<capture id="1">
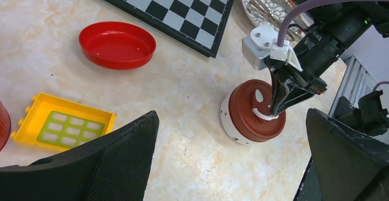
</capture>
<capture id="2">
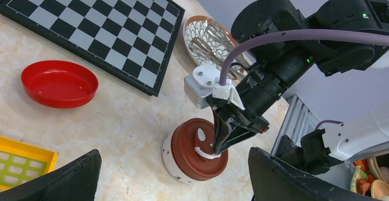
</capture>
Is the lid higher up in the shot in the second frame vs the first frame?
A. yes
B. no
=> B
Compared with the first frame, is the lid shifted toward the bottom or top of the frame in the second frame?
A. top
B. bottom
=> B
